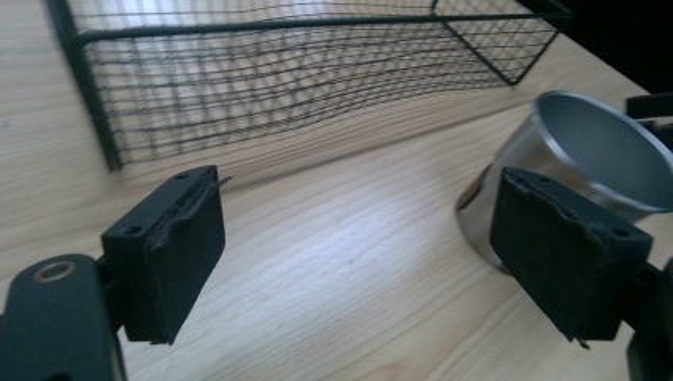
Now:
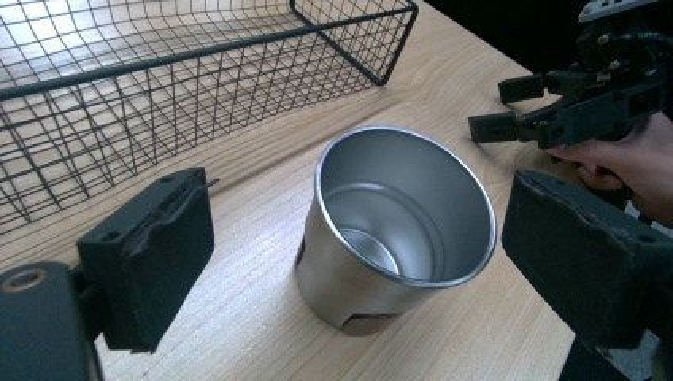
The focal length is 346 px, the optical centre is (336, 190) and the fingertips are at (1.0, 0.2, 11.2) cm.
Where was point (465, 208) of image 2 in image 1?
[639, 171]
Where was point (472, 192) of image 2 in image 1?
[650, 156]
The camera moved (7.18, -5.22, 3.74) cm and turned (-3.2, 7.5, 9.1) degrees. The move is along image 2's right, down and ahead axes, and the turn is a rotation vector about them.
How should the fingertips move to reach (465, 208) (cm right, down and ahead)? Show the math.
Match in image 1: (639, 171)
Lens distortion: small
With the camera's turn undone = (639, 171) rotated by (3.2, -7.5, -9.1) degrees = (562, 114)
Disparity in x = 562 − 465 = 97 px
Pixels from centre = 562 − 336 = 226 px
Depth = (focal length × move right − pixels from centre × move ahead) / disparity = (346 × 7.18 − 226 × 3.74) / 97 = (2484.28 − 845.24) / 97 = 1639.04 / 97 = 16.9 cm
Right of the camera = (x − centre x) × depth / focal length = (465 − 336) × 16.9 / 346 = 6.3 cm
Down from the camera = (y − centre y) × depth / focal length = (208 − 190) × 16.9 / 346 = 0.9 cm
From the fingertips = (right, down, depth) − fingertips = (6.3, 0.9, 16.9) − (1.0, 0.2, 11.2) = (5.3, 0.7, 5.7) cm
Between the fingers? no
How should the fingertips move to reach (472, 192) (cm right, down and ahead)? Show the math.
Match in image 1: (650, 156)
Lens distortion: small
With the camera's turn undone = (650, 156) rotated by (3.2, -7.5, -9.1) degrees = (569, 99)
Disparity in x = 569 − 472 = 97 px
Pixels from centre = 569 − 336 = 233 px
Depth = (focal length × move right − pixels from centre × move ahead) / disparity = (346 × 7.18 − 233 × 3.74) / 97 = (2484.28 − 871.42) / 97 = 1612.86 / 97 = 16.6 cm
Right of the camera = (x − centre x) × depth / focal length = (472 − 336) × 16.6 / 346 = 6.5 cm
Down from the camera = (y − centre y) × depth / focal length = (192 − 190) × 16.6 / 346 = 0.1 cm
From the fingertips = (right, down, depth) − fingertips = (6.5, 0.1, 16.6) − (1.0, 0.2, 11.2) = (5.5, -0.1, 5.4) cm
Between the fingers? no
